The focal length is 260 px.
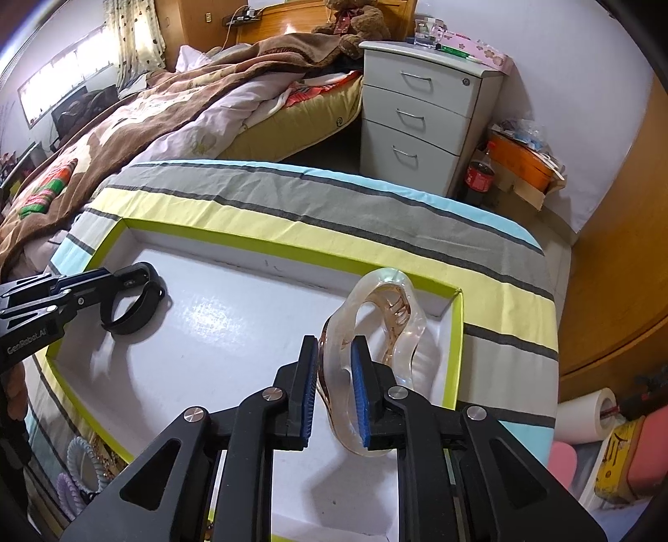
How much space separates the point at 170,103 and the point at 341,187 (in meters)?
0.950

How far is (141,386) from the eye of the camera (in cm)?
12.8

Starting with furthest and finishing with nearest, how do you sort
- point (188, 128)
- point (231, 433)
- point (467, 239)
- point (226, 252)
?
1. point (188, 128)
2. point (467, 239)
3. point (226, 252)
4. point (231, 433)

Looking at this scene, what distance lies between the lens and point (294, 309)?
0.521ft

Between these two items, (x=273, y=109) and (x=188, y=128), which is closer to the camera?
(x=188, y=128)

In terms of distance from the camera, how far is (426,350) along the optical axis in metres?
0.144

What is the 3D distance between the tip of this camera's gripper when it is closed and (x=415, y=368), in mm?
51

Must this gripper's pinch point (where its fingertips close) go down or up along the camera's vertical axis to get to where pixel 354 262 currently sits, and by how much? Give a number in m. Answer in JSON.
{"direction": "up", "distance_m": 0.046}

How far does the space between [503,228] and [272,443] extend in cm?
24.5

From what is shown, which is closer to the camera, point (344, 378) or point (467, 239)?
point (344, 378)

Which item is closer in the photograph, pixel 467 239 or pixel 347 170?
pixel 467 239

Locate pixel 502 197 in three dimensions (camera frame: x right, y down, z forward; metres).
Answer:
(0.655, -0.318, 0.791)

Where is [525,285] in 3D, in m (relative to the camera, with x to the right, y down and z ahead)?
(0.158, 0.004, 0.166)

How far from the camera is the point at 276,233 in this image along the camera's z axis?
0.644 feet

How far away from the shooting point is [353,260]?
0.140m

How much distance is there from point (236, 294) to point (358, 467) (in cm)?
13.2

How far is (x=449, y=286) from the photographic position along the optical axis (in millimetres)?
131

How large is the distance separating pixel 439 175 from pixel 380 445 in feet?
2.935

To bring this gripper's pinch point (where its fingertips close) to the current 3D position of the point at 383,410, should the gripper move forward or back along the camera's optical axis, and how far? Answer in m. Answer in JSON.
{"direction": "back", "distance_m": 0.058}

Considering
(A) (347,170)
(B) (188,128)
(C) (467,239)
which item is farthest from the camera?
(A) (347,170)

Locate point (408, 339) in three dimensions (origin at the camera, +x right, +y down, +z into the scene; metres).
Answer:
(0.035, 0.027, 0.111)

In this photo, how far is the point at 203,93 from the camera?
61.5cm

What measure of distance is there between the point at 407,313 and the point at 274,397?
0.246 ft

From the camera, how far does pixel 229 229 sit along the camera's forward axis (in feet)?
0.658

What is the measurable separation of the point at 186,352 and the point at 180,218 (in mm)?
137

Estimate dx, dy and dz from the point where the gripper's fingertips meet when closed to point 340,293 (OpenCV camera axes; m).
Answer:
(0.004, -0.028, 0.033)

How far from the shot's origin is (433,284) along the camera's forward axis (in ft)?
0.442
